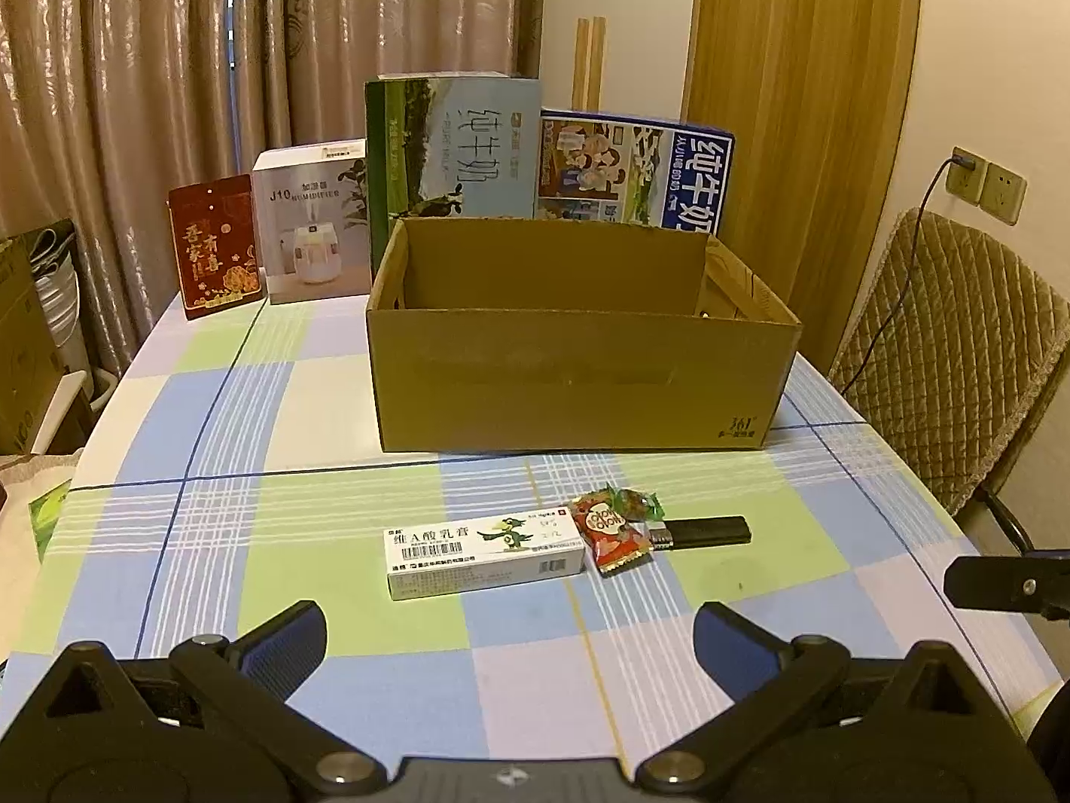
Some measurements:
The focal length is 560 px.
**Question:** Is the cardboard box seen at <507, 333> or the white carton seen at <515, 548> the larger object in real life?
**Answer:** the cardboard box

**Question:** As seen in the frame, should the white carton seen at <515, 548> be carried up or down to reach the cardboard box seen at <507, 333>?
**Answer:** up

